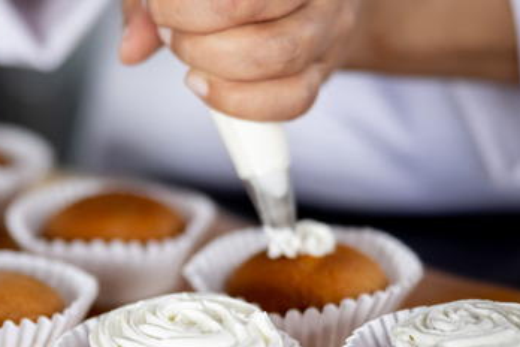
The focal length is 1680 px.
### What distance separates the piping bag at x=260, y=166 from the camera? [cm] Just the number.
60.9

